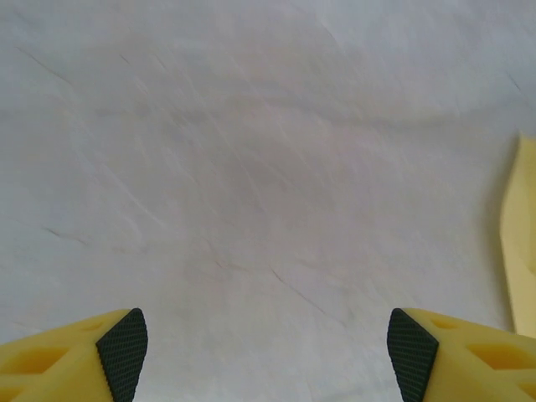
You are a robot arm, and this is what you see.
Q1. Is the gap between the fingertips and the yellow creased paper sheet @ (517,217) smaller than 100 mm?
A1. No

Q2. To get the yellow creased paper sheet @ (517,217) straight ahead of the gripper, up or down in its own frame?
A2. Down

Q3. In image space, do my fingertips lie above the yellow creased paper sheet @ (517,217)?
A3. No

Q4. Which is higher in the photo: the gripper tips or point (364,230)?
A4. Point (364,230)

